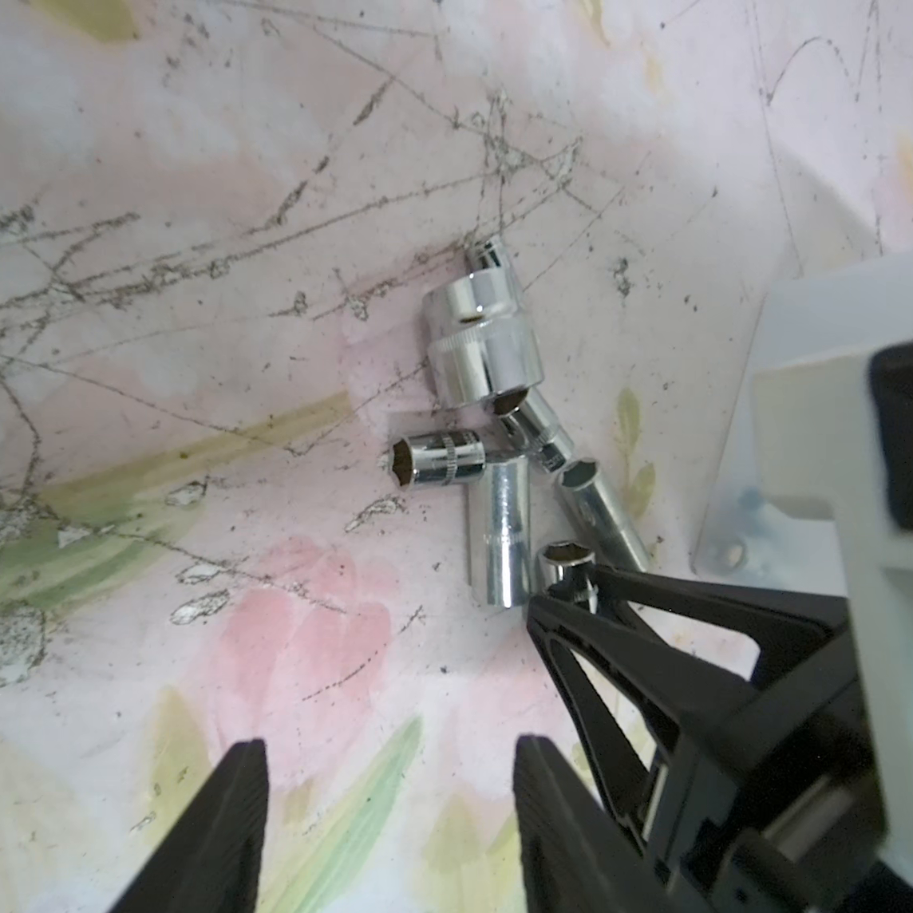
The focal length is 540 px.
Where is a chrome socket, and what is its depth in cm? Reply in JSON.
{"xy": [440, 456], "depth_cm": 15.9}
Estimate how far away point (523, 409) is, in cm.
17.0
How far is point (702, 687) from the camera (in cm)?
12.9
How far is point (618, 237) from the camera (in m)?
0.20
